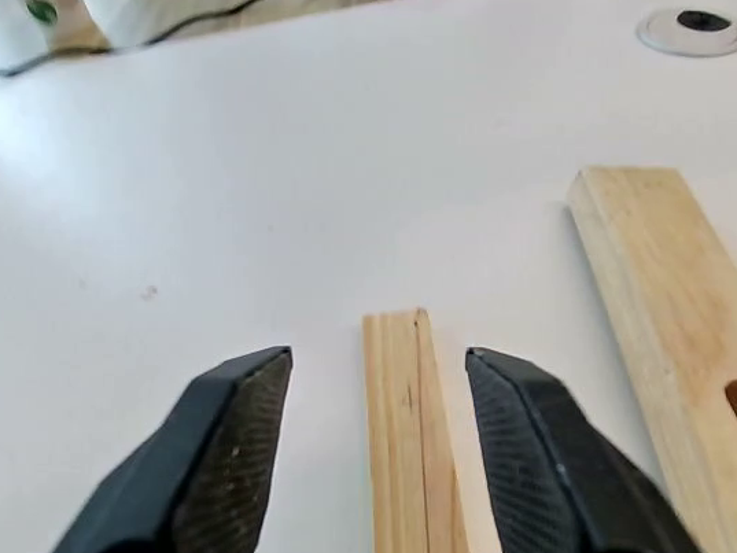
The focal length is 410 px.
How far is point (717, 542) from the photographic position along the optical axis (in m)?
0.10

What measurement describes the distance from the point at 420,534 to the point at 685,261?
0.437ft

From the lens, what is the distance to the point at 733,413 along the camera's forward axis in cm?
11.7

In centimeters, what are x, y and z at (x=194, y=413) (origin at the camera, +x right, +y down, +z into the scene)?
(-2.7, 2.2, 6.3)

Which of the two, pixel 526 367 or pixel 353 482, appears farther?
pixel 353 482

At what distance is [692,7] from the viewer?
11.67 inches

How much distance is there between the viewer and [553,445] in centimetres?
5.9

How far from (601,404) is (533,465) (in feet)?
0.31

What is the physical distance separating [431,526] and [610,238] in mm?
122

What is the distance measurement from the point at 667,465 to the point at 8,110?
1.592 feet

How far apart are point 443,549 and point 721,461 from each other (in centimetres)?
8.0

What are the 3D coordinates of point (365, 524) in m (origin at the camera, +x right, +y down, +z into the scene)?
(-0.001, 0.079, 0.124)

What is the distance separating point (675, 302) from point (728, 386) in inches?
1.20

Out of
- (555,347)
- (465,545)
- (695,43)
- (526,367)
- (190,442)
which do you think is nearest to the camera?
(190,442)

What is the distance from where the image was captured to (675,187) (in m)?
0.18

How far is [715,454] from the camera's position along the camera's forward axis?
10.9cm

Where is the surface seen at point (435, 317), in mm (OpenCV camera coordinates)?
(28, 17, 168)

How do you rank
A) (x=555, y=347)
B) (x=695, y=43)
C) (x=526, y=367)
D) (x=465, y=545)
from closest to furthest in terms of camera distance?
(x=526, y=367) → (x=465, y=545) → (x=555, y=347) → (x=695, y=43)

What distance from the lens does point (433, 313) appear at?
0.17 m

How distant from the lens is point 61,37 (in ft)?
1.48

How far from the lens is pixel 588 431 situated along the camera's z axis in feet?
0.20

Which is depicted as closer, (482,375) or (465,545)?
(482,375)

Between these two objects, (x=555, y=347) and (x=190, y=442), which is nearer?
(x=190, y=442)
